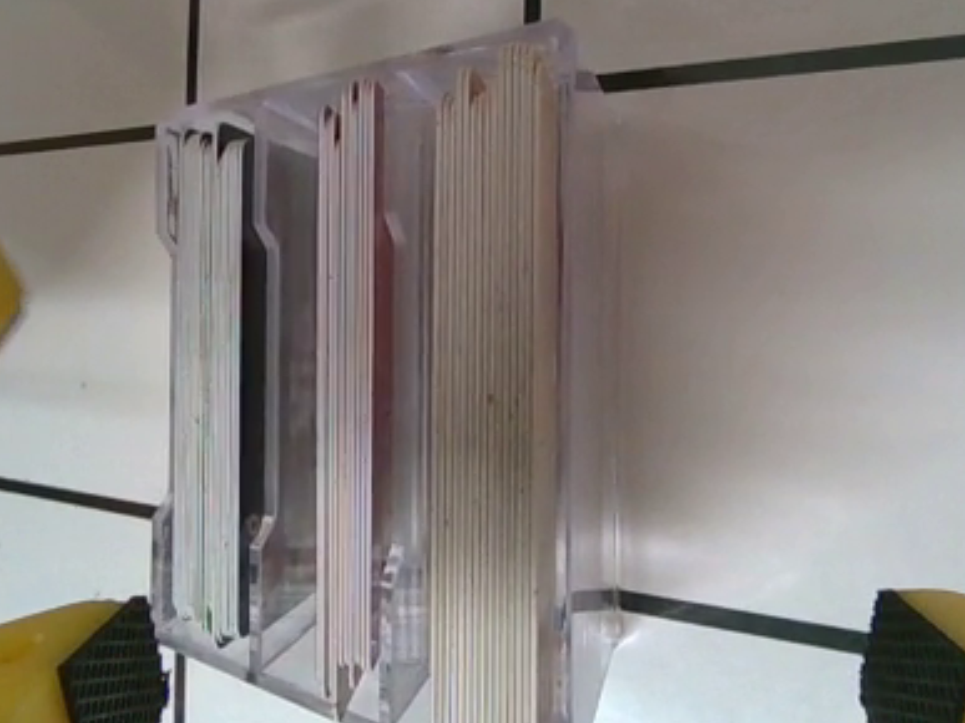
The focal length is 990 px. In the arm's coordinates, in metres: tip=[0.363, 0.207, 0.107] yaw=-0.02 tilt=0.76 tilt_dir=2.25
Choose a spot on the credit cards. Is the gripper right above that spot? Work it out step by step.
Credit cards: at (345, 425)
Going straight down, the gripper lands at: (784, 517)
Gap right in the picture ~ -0.048 m
Gap up in the picture ~ 0.018 m
Picture right, in the arm's axes = (cos(yaw), sin(yaw)) = (cos(-0.02), sin(-0.02)) = (1.000, -0.020)
Picture up, in the arm's axes = (-sin(yaw), cos(yaw)) = (0.020, 1.000)
Move = gap right * picture right + gap up * picture up = -0.048 * (1.000, -0.020) + 0.018 * (0.020, 1.000) = (-0.048, 0.019) m
Target = tip + move = (0.363, 0.207) + (-0.048, 0.019) = (0.315, 0.226) m
Length of the move = sqrt((-0.048)**2 + 0.019**2) = 0.052 m
Lined up (within 0.02 m)? 0.052 >= 0.02, so no
